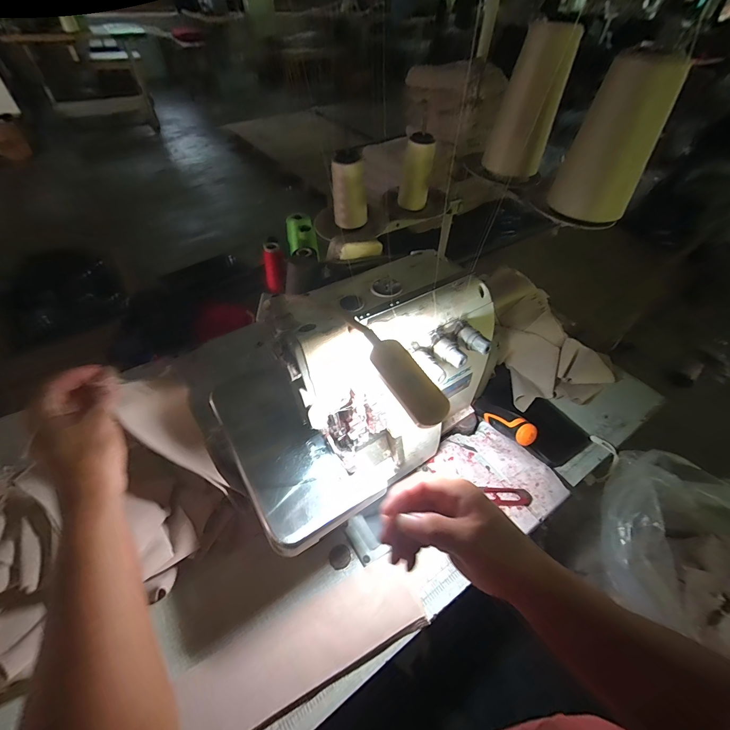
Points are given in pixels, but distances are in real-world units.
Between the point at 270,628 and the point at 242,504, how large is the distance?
125mm

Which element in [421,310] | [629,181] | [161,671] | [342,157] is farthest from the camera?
[342,157]

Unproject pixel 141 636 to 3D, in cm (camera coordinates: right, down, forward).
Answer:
(-14.8, 18.0, 22.7)

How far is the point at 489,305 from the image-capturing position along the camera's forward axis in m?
0.384

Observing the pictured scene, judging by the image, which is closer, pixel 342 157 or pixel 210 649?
pixel 210 649

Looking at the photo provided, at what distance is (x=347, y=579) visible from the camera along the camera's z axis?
0.372 m

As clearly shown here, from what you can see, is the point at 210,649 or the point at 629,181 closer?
the point at 629,181

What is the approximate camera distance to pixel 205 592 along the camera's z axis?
528 millimetres

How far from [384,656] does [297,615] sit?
3.68 inches

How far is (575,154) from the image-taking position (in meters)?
0.458

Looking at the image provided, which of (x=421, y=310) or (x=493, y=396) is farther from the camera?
(x=493, y=396)

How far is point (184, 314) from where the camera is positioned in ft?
3.575

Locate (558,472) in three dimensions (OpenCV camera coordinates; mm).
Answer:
(261, 145, 465)

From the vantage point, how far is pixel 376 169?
2.007 meters

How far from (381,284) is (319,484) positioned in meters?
0.211

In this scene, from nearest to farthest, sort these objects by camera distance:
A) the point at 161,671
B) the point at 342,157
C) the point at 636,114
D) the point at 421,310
the point at 161,671 < the point at 421,310 < the point at 636,114 < the point at 342,157

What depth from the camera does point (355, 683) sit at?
0.320m

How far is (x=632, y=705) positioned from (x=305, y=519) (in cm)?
27.3

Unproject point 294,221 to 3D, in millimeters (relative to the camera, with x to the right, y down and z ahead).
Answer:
(-212, -429, 1028)

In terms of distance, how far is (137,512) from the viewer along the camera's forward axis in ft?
1.166

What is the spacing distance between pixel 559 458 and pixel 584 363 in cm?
18.6

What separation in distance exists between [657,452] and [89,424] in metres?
0.652

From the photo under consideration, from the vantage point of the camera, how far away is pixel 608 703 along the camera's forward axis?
0.255m
